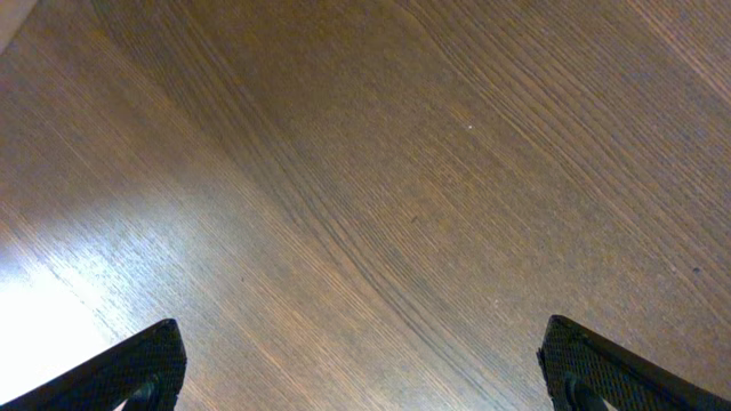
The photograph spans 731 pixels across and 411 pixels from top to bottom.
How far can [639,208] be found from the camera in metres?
0.263

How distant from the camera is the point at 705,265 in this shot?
0.260 m

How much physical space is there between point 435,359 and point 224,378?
0.185m

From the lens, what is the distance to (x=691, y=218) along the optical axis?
0.259m

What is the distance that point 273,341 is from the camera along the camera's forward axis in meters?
0.314

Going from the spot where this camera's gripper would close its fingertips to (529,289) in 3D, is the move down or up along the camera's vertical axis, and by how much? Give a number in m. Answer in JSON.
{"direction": "down", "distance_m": 0.029}

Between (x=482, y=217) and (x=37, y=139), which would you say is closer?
(x=482, y=217)

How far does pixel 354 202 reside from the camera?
0.294 metres

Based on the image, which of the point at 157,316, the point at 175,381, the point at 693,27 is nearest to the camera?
the point at 175,381

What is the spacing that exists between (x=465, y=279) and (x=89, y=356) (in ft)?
1.151

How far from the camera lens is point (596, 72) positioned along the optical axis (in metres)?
0.260

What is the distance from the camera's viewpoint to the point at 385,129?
0.285 m

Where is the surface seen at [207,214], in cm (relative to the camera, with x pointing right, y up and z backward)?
(-13.5, -0.6, -31.3)

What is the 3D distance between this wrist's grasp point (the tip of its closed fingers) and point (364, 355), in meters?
0.225

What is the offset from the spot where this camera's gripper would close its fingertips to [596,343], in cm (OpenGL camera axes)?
(4.9, 0.5, 1.9)

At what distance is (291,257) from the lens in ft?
1.001

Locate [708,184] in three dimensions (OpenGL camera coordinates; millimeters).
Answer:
(238, 15, -256)

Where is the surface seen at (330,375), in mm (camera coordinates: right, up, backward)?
(-31, -141, -309)

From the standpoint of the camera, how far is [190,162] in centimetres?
31.2

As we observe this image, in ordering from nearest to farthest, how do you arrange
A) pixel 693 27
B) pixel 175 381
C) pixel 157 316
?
pixel 175 381, pixel 693 27, pixel 157 316

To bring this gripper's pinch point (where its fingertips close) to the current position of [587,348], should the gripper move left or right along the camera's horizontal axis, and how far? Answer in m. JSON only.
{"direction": "right", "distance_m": 0.047}

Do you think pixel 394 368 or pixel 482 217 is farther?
pixel 394 368

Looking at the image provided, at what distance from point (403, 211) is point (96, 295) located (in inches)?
11.46

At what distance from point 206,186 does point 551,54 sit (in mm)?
287

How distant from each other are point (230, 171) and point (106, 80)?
0.452ft

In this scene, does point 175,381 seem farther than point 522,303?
No

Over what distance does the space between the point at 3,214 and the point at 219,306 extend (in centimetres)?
22.9
